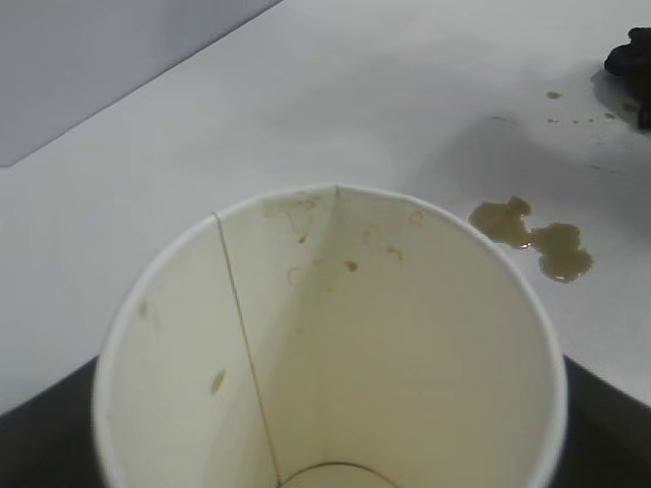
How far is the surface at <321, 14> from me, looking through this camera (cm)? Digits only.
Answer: 39.3
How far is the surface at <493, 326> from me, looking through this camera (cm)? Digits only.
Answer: 10.3
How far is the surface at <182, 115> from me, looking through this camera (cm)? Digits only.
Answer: 32.6
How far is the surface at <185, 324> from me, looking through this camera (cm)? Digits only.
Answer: 10.4
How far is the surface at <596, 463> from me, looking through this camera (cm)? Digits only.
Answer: 7.1
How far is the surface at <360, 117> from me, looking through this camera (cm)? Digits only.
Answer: 32.6
